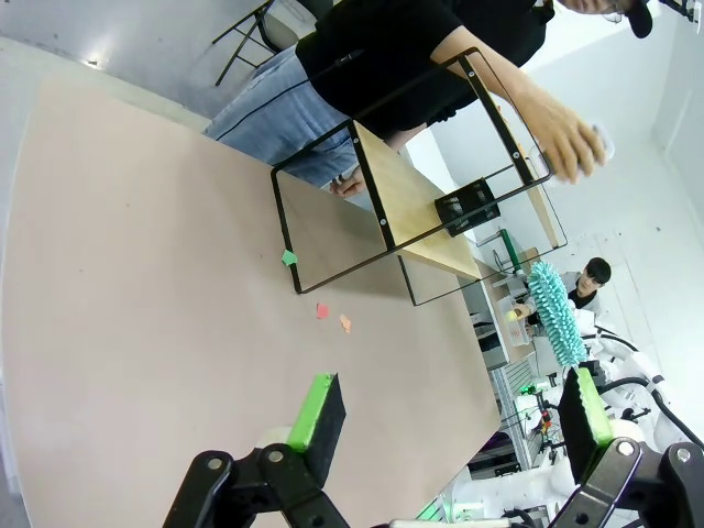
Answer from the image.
What's the z-distance of point 568,318 from the camera, in mm? No need to be exact. Format: JSON Answer: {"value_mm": 863}
What is the distance between the camera and point 229,323, in mm? No need to be exact. Format: JSON Answer: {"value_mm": 432}
I'm trying to figure out if point 142,85 or the person @ 385,56 is closer to the camera. Which? Format: JSON Answer: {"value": "person @ 385,56"}
Is the gap between the camera and point 521,360 smaller than 4900 millimetres? Format: JSON Answer: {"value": true}
Nearer to camera: point 35,233, or point 476,173? Format: JSON Answer: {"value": "point 35,233"}
Give me the depth of point 259,240. In mm, please. No need to be exact. Format: JSON Answer: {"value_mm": 534}
